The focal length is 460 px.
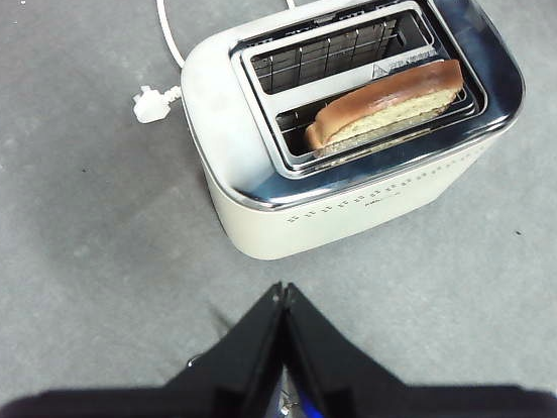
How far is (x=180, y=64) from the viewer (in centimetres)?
55.5

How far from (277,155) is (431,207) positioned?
261 millimetres

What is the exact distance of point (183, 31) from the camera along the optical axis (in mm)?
574

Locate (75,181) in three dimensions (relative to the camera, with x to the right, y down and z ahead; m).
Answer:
(-0.221, -0.030, 0.503)

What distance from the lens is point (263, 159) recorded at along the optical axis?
0.313 m

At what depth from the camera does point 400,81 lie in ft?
0.950

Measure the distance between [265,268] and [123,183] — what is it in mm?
182

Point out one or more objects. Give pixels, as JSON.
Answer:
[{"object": "white power cord", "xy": [161, 8]}]

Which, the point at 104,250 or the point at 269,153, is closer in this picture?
the point at 269,153

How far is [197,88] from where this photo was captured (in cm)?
33.1

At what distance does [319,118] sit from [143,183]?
271 millimetres

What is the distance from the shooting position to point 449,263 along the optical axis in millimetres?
487

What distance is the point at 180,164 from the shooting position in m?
0.514

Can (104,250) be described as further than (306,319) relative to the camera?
Yes

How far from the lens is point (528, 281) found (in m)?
0.484

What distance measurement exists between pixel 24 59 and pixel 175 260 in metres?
0.314

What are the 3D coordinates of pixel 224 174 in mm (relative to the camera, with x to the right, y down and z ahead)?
(-37, -24, 311)

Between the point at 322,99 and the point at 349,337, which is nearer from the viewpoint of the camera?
the point at 322,99
